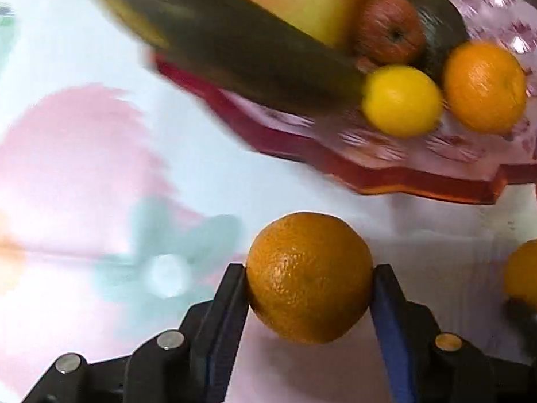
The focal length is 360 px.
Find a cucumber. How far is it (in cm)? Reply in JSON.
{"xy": [215, 26], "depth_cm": 9.5}
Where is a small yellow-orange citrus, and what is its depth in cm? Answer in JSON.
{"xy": [401, 101], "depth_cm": 14.3}
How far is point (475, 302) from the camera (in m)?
0.187
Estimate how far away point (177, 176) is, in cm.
17.3
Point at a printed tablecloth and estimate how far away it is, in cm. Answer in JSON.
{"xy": [65, 153], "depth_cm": 16.3}
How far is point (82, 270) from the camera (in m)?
0.150
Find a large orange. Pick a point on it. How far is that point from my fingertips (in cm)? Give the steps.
Where the fingertips would meet: at (303, 278), depth ≈ 13.1 cm
Large orange: at (309, 276), depth ≈ 10.3 cm
Ahead = object depth − fingertip depth = 10.3 − 13.1 = -2.8 cm
Right of the fingertips ≈ 0.2 cm
Down from the fingertips ≈ -0.8 cm
Straight-line distance = √(ahead² + right² + down²) = √((-2.8)² + 0.2² + (-0.8)²) = 2.9 cm
